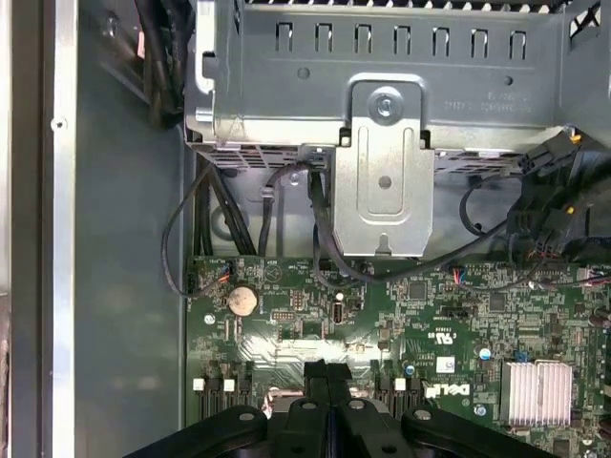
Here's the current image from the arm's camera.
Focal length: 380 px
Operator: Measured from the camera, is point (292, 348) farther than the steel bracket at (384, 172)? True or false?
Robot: true
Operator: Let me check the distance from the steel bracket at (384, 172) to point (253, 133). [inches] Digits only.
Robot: 2.6
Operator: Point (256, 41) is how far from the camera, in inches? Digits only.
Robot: 7.1
